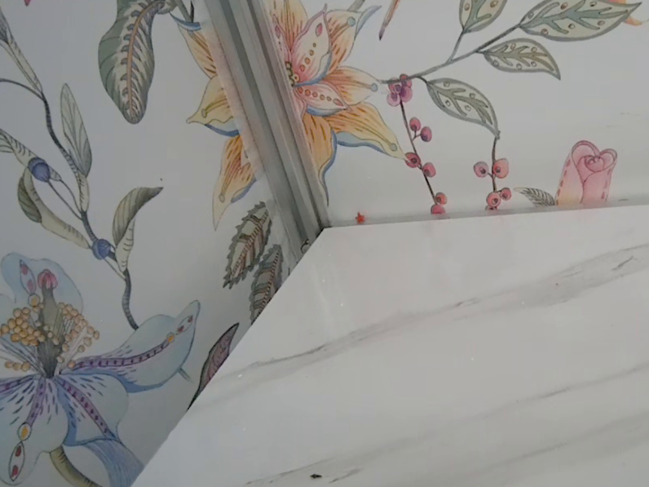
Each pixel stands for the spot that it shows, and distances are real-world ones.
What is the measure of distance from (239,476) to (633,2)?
0.41m

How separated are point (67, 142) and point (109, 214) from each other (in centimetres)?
4.9

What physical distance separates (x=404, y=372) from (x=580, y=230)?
18.6 centimetres

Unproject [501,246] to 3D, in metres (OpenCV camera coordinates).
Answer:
(0.140, 0.002, 0.414)

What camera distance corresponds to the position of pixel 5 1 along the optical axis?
356mm

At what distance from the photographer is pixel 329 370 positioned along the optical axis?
1.162 ft

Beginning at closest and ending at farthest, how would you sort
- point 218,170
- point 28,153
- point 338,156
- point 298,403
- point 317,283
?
point 298,403 < point 28,153 < point 317,283 < point 218,170 < point 338,156

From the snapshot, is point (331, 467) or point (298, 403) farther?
point (298, 403)

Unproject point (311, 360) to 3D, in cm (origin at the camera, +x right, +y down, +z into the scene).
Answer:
(-0.5, 7.2, 36.9)

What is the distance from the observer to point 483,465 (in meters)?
0.25

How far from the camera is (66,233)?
37.8 centimetres

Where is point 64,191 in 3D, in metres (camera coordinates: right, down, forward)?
(-0.152, -0.028, 0.381)

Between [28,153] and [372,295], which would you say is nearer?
[28,153]

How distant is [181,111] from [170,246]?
0.329 ft

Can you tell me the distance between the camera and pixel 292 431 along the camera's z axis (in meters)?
0.32

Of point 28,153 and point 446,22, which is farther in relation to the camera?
point 446,22

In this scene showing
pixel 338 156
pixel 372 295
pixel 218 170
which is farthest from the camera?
pixel 338 156

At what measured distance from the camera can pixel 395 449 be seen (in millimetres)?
281

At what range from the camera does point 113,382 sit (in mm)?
400

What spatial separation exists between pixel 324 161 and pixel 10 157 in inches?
10.75

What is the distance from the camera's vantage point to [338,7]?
0.49 meters

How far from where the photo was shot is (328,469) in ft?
0.94

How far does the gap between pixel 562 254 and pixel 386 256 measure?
144 mm
